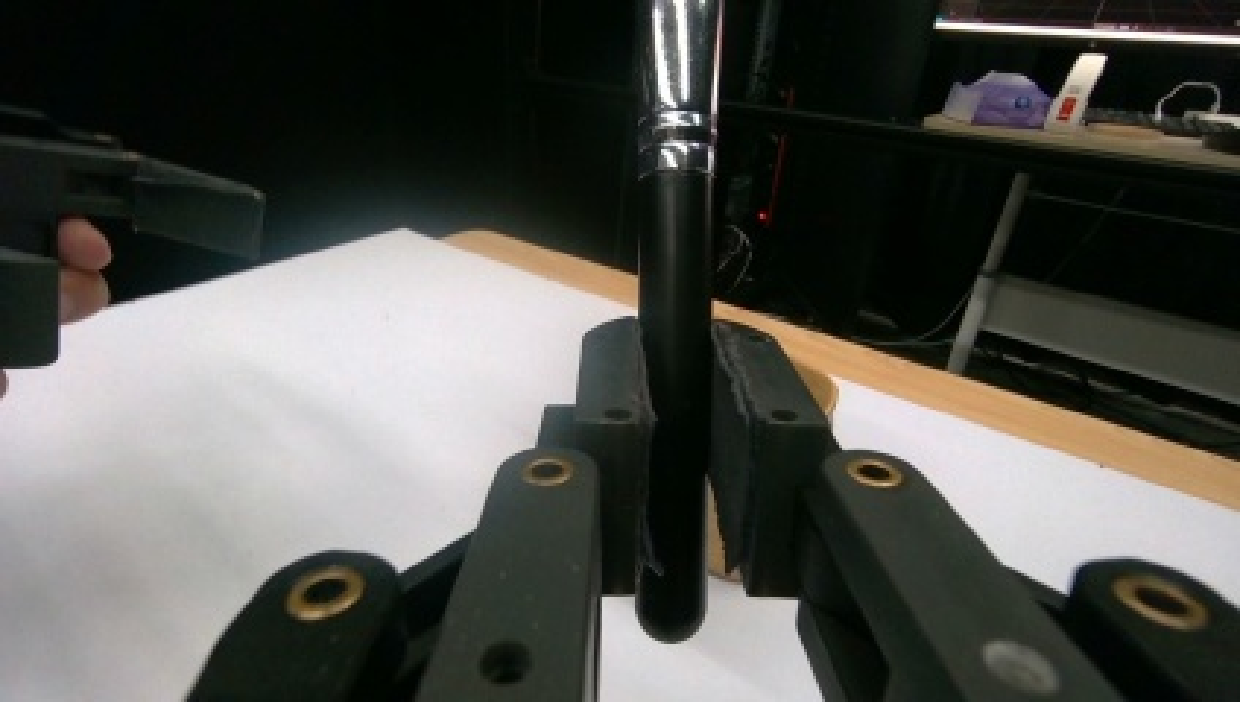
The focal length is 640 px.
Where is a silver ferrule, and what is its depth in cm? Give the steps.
Pixel: (677, 36)
Endpoints: (641, 89), (715, 89)
Size in the image = 715 − 641 = 74 px
Real size ≈ 1.0 cm
Depth = focal length × real size / size in the image = 640 × 1.0 / 74 = 8.6 cm
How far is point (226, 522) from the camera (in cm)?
28.2
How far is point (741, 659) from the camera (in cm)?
22.9
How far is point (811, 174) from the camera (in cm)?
184.9
